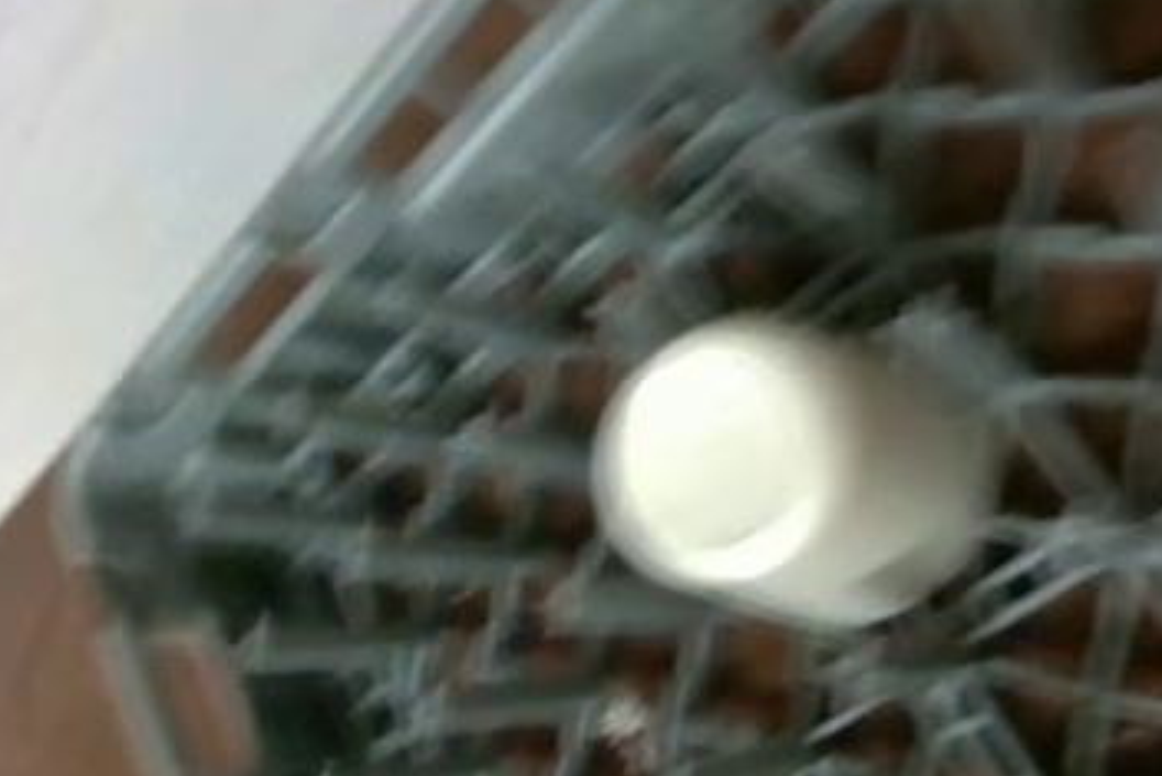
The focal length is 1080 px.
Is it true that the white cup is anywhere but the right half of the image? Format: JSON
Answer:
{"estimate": "no"}
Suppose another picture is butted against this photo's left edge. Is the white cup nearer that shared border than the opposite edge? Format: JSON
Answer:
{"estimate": "no"}
